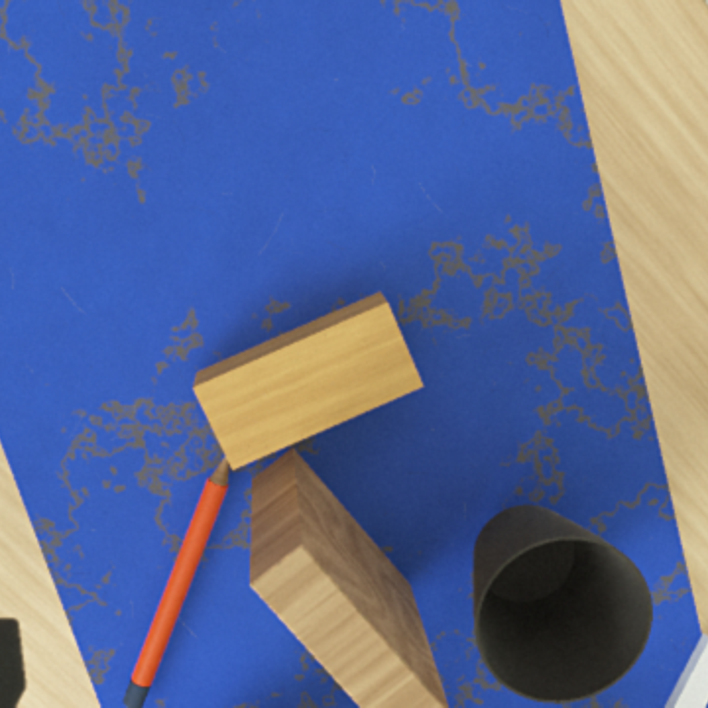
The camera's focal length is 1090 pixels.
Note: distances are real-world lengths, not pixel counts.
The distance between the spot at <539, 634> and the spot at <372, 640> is 14.5 centimeters.
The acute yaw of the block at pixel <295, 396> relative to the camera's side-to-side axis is 23 deg.
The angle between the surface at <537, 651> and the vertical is 10 deg.
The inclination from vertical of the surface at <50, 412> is 90 deg.
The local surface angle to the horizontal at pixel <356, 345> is 0 deg.
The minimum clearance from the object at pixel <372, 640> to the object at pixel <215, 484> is 1.1 centimeters.
